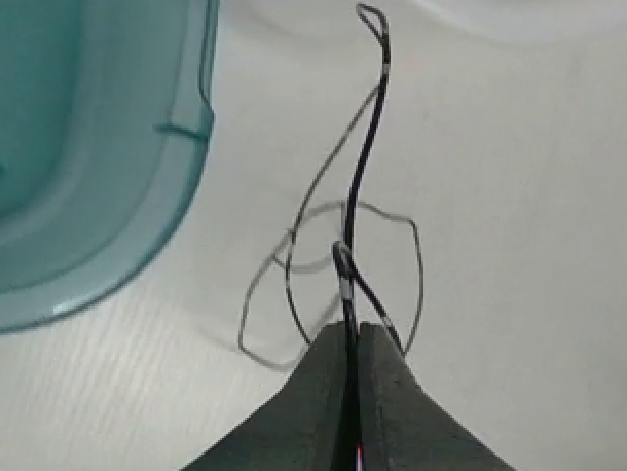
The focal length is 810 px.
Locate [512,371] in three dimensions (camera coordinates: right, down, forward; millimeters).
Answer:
(114, 80, 467)

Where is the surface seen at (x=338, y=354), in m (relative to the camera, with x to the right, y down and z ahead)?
(0.003, 0.019, 0.124)

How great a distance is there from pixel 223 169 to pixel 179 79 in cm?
9.3

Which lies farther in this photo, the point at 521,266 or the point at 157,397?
the point at 521,266

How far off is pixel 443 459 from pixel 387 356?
41mm

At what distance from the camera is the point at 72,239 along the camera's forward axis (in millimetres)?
304

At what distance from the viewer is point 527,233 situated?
47.7 centimetres

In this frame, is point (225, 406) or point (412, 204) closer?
point (225, 406)

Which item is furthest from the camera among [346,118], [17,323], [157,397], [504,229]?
[504,229]

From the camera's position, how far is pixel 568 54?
495mm

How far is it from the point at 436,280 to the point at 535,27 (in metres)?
0.186

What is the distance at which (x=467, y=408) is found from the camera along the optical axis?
45.0cm

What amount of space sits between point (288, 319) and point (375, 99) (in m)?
0.126

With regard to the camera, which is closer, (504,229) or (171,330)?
(171,330)

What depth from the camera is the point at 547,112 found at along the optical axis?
0.486 m

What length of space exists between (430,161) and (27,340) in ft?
0.744

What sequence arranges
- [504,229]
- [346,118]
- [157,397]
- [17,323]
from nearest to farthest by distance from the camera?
[17,323], [157,397], [346,118], [504,229]

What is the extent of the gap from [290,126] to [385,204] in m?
0.067

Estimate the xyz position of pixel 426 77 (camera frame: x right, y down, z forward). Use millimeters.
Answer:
(60, -87, 445)

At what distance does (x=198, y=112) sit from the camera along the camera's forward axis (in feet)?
0.977

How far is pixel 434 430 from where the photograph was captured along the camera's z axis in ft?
0.305

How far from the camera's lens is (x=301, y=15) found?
14.31 inches

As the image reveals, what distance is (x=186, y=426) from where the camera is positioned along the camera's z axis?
38.1cm
